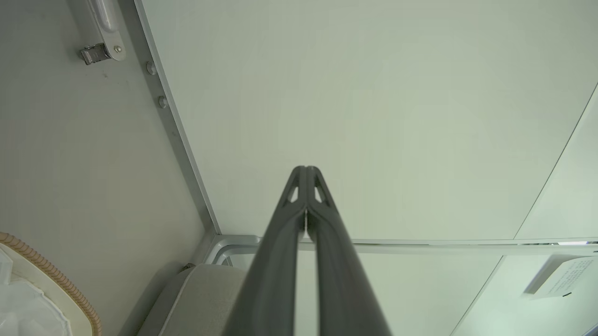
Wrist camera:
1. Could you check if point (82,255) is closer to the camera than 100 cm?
yep
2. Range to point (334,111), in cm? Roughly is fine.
The range from the camera to point (334,111) is 62 cm.
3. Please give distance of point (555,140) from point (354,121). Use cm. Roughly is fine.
Measured in 3D, the distance from point (555,140) to point (354,121) is 53 cm.
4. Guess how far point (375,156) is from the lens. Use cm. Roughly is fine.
Point (375,156) sits 67 cm from the camera.
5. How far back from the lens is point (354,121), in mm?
The z-distance from the camera to point (354,121) is 625 mm.
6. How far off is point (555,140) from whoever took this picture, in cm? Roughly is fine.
Point (555,140) has a depth from the camera of 57 cm.
